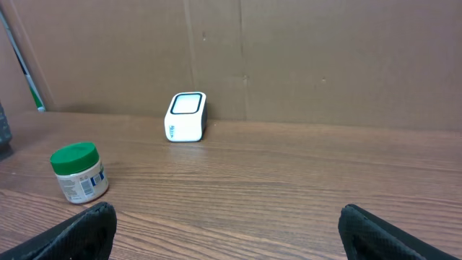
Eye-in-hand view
Q: How far does the arm still need to advance before the fingertips are even with the green cap near column 76, row 157? Answer in a sentence.
A: The remaining forward travel before the fingers are even with the green cap near column 76, row 157 is 242 millimetres.
Q: Looking at the image, how far left or right of the fingertips is the green cap near column 76, row 157? Answer in a sentence.
A: The lateral move that lines the hand up with the green cap near column 76, row 157 is 243 millimetres left.
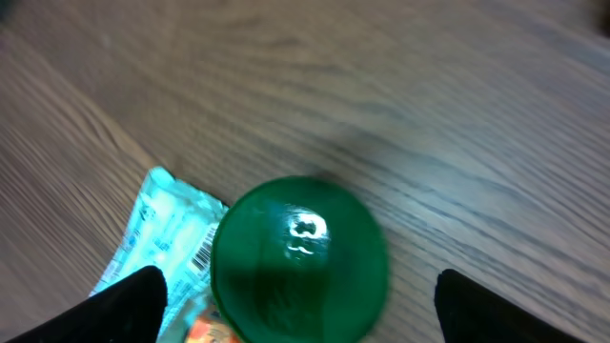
Q: How far does the arm still need to advance before the fingertips are even with the barcode near column 200, row 261? Answer in a sentence.
A: The remaining forward travel before the fingers are even with the barcode near column 200, row 261 is 67 millimetres.
Q: Looking at the image, how far left or right of the fingertips is the barcode near column 200, row 261? Answer in a sentence.
A: The lateral move that lines the hand up with the barcode near column 200, row 261 is 59 millimetres left.
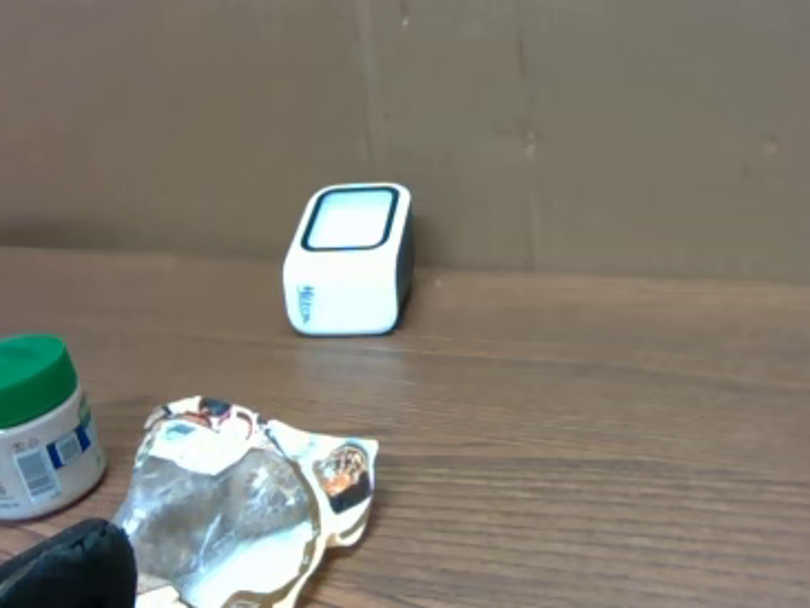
Q: How far does the arm still need to advance before the fingertips are even with the green cap near column 7, row 379? Answer in a sentence.
A: The remaining forward travel before the fingers are even with the green cap near column 7, row 379 is 246 millimetres.
Q: Looking at the image, how far left or right of the fingertips is the green cap near column 7, row 379? Answer in a sentence.
A: The lateral move that lines the hand up with the green cap near column 7, row 379 is 248 millimetres left.
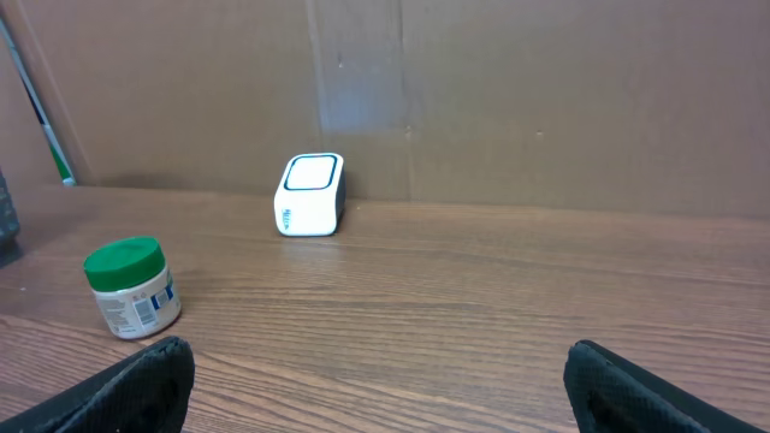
Q: How far does the arm still need to advance before the fingertips are even with the green cap near column 126, row 262? Answer in a sentence.
A: The remaining forward travel before the fingers are even with the green cap near column 126, row 262 is 242 millimetres.
Q: Looking at the image, how far left or right of the fingertips is the green cap near column 126, row 262? Answer in a sentence.
A: The lateral move that lines the hand up with the green cap near column 126, row 262 is 244 millimetres left.
